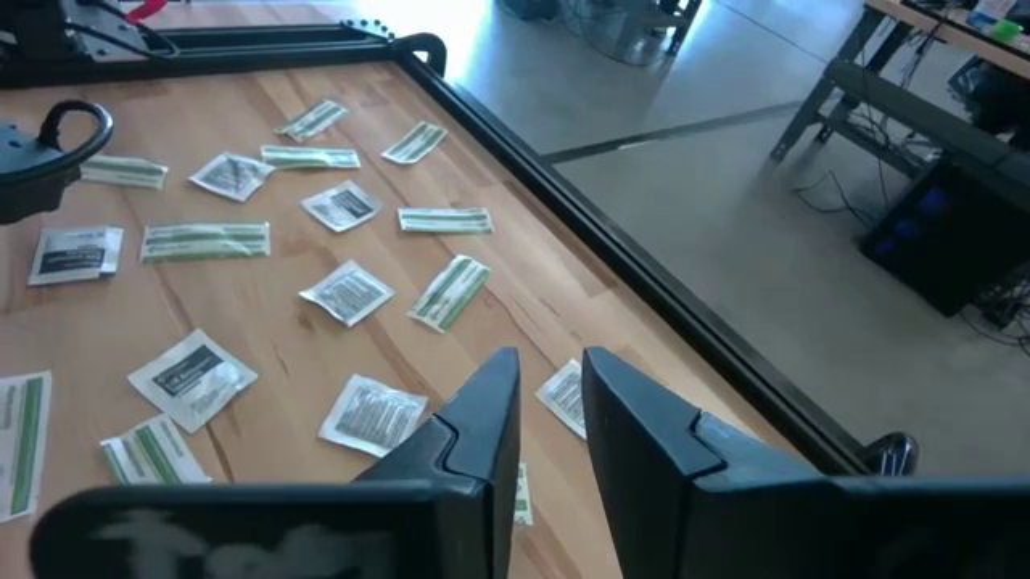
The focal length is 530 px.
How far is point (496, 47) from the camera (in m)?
2.99
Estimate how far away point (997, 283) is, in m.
2.11
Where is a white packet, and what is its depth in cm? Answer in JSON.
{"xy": [190, 380], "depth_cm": 33.3}
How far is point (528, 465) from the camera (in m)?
0.35
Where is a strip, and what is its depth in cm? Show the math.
Pixel: (448, 295)
Endpoints: (433, 280), (466, 305)
Span in pixels = sqrt((466 - 433)**2 + (305 - 280)**2) = 41 px
Physical span ~ 3.7 cm
Depth = focal length * physical span / span in pixels = 530 * 3.7 / 41 = 47.8 cm
